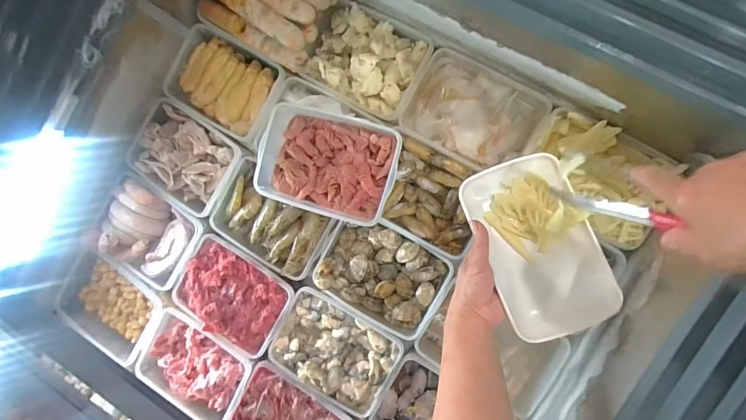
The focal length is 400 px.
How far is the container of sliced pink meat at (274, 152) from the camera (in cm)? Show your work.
Endpoints: (259, 144), (394, 181)
True size ≈ 19.5 cm
Size in pixels = √((394 − 259)² + (181 − 144)²) = 140 px
Depth = focal length × true size / size in pixels = 400 × 19.5 / 140 = 55.7 cm
